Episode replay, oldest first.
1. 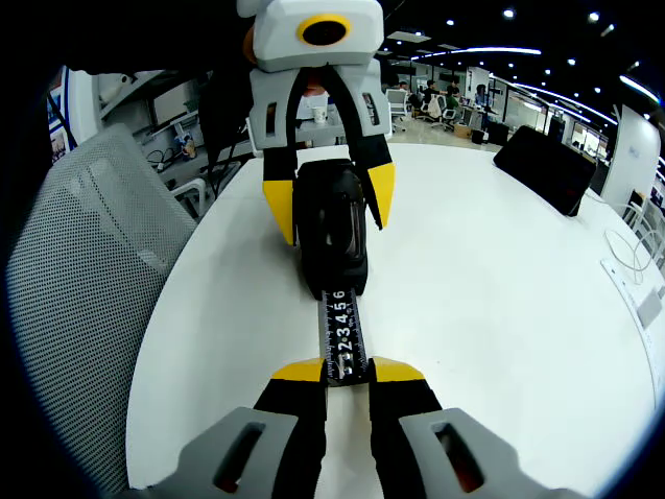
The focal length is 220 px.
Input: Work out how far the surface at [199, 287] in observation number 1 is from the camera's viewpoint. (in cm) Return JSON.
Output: {"estimate_cm": 17.9}
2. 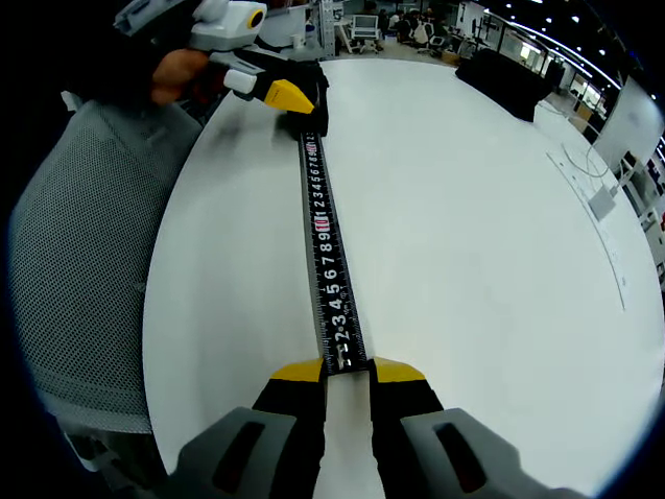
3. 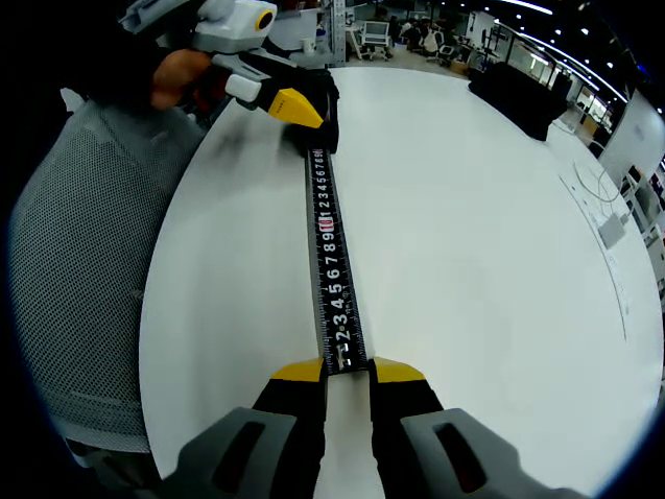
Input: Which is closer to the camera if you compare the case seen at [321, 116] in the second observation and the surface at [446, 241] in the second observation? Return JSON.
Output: {"estimate": "surface at [446, 241] in the second observation"}
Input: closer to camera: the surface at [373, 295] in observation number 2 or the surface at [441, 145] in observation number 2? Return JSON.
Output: {"estimate": "surface at [373, 295] in observation number 2"}
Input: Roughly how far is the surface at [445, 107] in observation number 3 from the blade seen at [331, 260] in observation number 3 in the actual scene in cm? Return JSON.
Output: {"estimate_cm": 35.5}
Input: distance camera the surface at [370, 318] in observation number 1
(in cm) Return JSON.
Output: {"estimate_cm": 14.6}
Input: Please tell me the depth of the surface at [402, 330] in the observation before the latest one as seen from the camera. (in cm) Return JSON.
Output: {"estimate_cm": 13.0}
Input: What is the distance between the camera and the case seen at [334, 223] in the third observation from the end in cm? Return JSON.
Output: {"estimate_cm": 12.9}
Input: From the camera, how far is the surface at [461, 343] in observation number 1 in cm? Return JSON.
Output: {"estimate_cm": 12.1}
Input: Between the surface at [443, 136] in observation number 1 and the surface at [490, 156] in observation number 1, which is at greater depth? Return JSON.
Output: {"estimate": "surface at [443, 136] in observation number 1"}
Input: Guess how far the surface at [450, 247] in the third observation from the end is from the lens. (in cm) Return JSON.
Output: {"estimate_cm": 19.2}
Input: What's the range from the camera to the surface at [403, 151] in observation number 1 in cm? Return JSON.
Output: {"estimate_cm": 41.9}
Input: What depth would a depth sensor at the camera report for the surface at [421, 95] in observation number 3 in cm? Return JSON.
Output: {"estimate_cm": 31.6}
